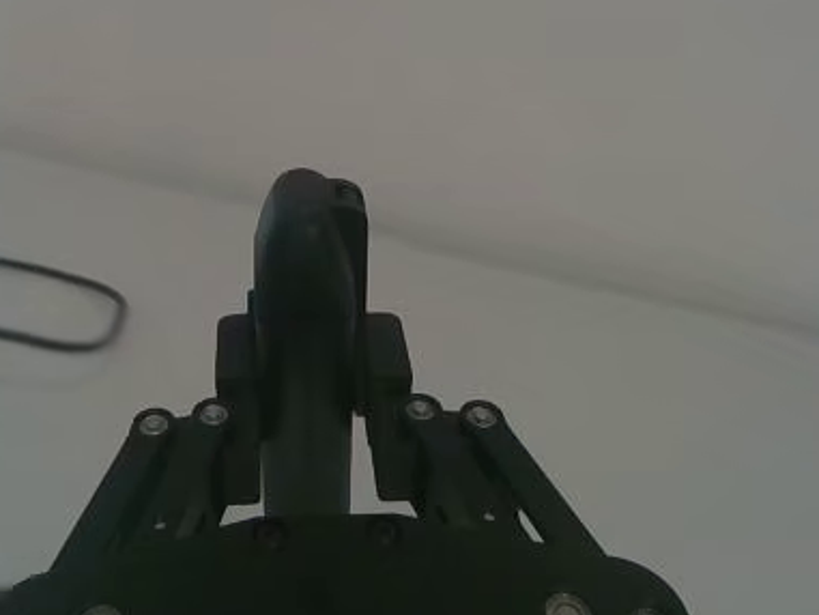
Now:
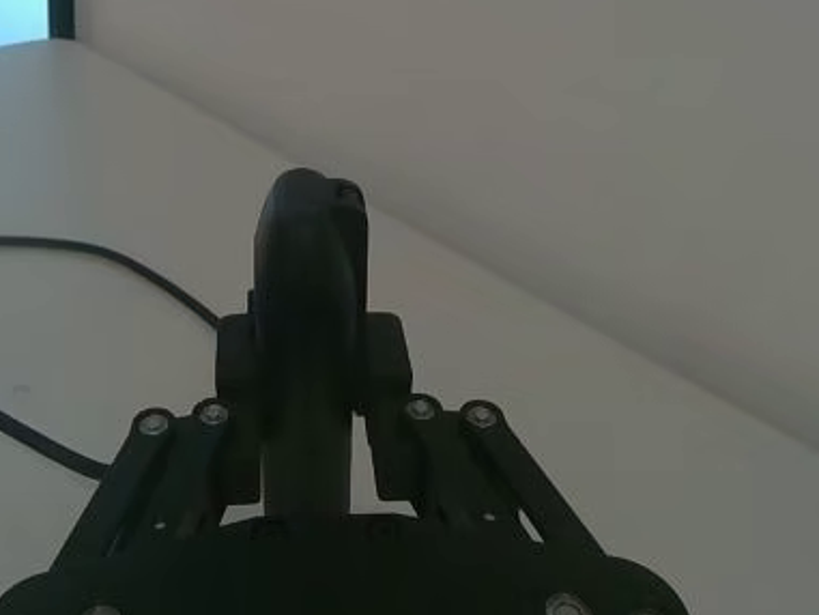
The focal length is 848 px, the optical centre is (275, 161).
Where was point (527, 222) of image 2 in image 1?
[232, 138]
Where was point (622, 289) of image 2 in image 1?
[304, 164]
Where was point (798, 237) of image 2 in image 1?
[393, 96]
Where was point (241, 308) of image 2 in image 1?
on the gripper
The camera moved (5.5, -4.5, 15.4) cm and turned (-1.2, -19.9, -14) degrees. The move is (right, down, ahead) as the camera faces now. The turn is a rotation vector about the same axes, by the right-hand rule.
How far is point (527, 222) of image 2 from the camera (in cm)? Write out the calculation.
Same point in image 1: (232, 138)
Lens distortion: small
Corrected for the turn = (232, 138) rotated by (1.2, 19.9, 14) degrees = (541, 146)
Shift in y = 146 − 222 = -76 px
Pixels from centre = 146 − 161 = -15 px
Depth = (focal length × move down − pixels from centre × move ahead) / shift = (848 × (-4.5) − (-15) × 15.4) / (-76) = (-3816 − (-231)) / (-76) = -3585 / (-76) = 47.2 cm
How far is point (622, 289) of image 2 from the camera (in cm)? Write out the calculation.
Same point in image 1: (304, 164)
Lens distortion: small
Corrected for the turn = (304, 164) rotated by (1.2, 19.9, 14) degrees = (613, 191)
Shift in y = 191 − 289 = -98 px
Pixels from centre = 191 − 161 = 30 px
Depth = (focal length × move down − pixels from centre × move ahead) / shift = (848 × (-4.5) − 30 × 15.4) / (-98) = (-3816 − 462) / (-98) = -4278 / (-98) = 43.7 cm
